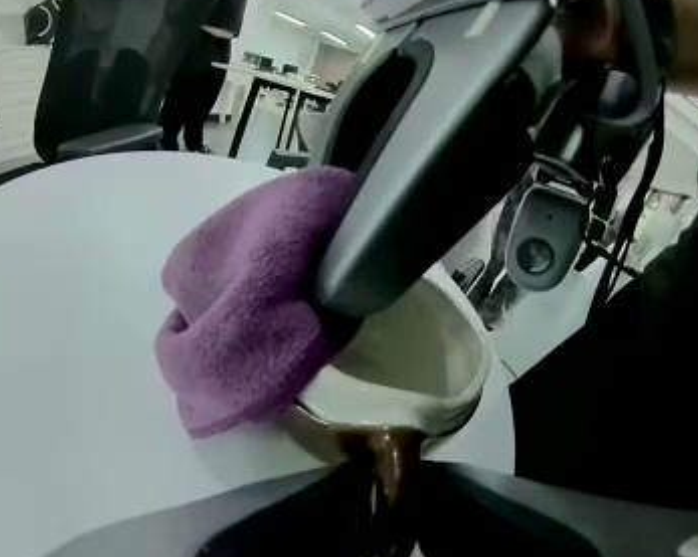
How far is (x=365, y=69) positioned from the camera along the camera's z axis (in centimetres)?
10.3

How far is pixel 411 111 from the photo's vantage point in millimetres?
73

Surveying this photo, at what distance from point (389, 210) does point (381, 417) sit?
0.208ft

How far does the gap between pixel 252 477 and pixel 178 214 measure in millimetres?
238

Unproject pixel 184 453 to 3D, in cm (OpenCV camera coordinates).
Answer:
(-8.0, 8.0, 12.1)

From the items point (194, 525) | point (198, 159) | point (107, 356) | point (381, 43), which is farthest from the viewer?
point (198, 159)

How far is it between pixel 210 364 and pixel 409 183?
0.250ft

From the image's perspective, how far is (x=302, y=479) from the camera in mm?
75

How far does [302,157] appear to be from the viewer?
708 mm

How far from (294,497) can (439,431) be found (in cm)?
5.2

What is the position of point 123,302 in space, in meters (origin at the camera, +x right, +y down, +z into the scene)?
(-0.145, 0.012, 0.175)

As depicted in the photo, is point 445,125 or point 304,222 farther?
point 304,222

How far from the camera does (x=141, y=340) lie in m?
0.160

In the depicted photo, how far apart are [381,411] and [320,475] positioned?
0.090ft

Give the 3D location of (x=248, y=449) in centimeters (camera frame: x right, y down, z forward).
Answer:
(-5.1, 8.2, 13.3)

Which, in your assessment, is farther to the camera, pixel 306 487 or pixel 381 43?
pixel 381 43

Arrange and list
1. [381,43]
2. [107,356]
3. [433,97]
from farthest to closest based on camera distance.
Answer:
[107,356], [381,43], [433,97]

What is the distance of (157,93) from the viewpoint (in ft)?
2.189

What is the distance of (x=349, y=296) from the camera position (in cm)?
8.5

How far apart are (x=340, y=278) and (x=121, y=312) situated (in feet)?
0.545

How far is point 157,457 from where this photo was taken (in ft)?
0.379

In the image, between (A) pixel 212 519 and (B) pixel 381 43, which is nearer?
(A) pixel 212 519

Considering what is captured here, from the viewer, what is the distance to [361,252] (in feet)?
0.255
